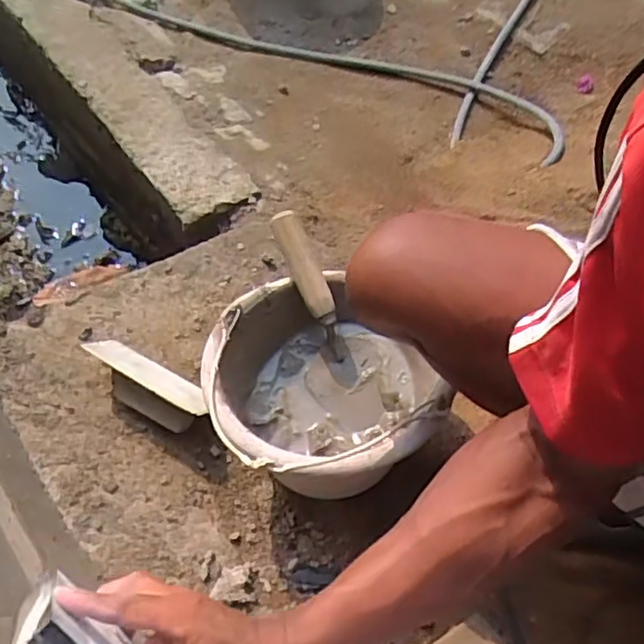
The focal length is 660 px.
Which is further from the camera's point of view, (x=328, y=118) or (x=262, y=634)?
(x=328, y=118)

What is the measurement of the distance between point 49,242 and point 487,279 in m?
1.19

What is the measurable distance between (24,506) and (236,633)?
0.30 metres

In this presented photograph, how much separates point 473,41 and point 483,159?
28.8 centimetres

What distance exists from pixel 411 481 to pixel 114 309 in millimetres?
430

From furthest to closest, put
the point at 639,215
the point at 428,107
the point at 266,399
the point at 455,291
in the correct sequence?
the point at 428,107 > the point at 266,399 > the point at 455,291 > the point at 639,215

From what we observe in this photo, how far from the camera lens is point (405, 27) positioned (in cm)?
126.4

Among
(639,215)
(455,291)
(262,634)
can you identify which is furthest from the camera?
(455,291)

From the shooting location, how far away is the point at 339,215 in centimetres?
103.0

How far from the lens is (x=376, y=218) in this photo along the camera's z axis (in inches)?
41.20

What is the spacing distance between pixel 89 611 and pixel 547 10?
126.3 centimetres

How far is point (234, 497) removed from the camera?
738 millimetres

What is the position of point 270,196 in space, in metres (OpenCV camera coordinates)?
(-0.082, -0.197, 1.029)

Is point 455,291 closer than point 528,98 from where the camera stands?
Yes

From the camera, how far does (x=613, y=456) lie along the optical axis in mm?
379

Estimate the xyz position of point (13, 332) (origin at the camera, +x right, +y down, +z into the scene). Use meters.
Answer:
(-0.378, 0.013, 0.803)

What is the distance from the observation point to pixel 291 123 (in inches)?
45.88

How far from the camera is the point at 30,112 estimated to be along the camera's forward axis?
1630 millimetres

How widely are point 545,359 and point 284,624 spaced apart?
0.775 ft

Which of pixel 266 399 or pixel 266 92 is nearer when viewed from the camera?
pixel 266 399

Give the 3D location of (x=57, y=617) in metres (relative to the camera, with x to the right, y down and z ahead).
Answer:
(-0.159, 0.178, 0.395)

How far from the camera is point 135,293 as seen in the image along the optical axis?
0.87 m

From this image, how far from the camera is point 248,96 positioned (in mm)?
1194
